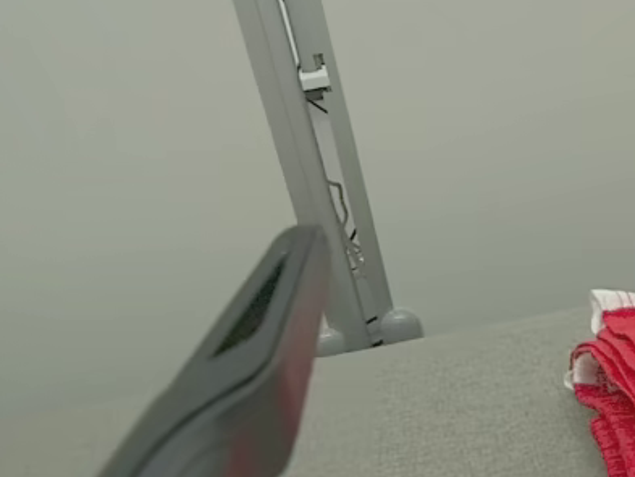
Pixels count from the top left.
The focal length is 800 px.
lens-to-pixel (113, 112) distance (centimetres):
72.8
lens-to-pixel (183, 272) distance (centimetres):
78.5
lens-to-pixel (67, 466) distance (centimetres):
46.5
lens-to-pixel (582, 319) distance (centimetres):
45.9
